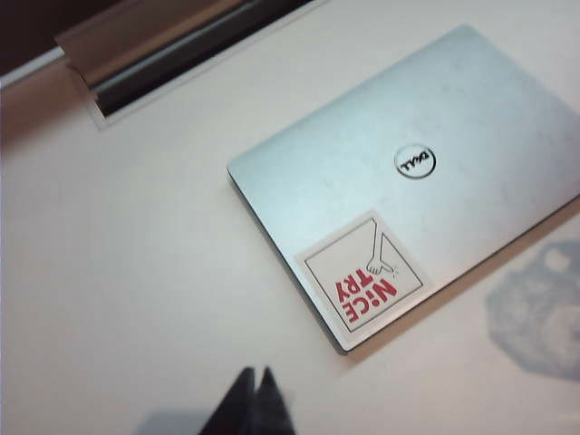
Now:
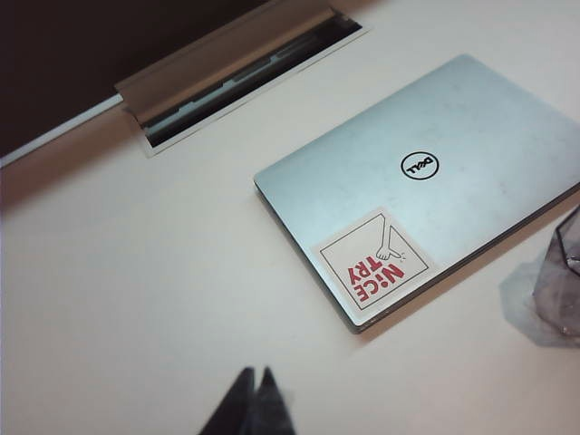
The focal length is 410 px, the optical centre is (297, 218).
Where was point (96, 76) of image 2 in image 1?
[31, 27]
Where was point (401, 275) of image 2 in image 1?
[394, 292]
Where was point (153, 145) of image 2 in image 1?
[105, 114]
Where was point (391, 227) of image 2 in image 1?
[382, 234]
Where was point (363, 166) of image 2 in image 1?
[353, 158]
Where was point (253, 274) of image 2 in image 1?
[229, 280]
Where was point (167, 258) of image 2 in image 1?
[128, 258]
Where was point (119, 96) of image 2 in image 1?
[59, 50]
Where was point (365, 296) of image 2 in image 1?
[355, 316]
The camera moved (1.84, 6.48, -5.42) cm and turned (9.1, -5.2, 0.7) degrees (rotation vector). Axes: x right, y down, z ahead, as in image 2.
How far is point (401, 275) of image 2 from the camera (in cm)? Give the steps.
Same point in image 1: (394, 292)
Lens distortion: small
Corrected for the turn = (394, 292) rotated by (-9.1, 5.2, -0.7) degrees = (441, 363)
Parallax in y = 363 - 275 = 88 px
Pixels from centre = 363 - 218 = 145 px
Depth = (focal length * move down - pixels from centre * move ahead) / parallax = (410 * 6.48 - 145 * (-5.42)) / 88 = (2656.8 - (-785.9)) / 88 = 3442.7 / 88 = 39.1 cm
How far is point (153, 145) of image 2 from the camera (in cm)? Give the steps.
Same point in image 1: (105, 114)
Lens distortion: small
Corrected for the turn = (105, 114) rotated by (-9.1, 5.2, -0.7) degrees = (152, 186)
Parallax in y = 186 - 145 = 41 px
Pixels from centre = 186 - 218 = -32 px
Depth = (focal length * move down - pixels from centre * move ahead) / parallax = (410 * 6.48 - (-32) * (-5.42)) / 41 = (2656.8 - 173.44) / 41 = 2483.36 / 41 = 60.6 cm
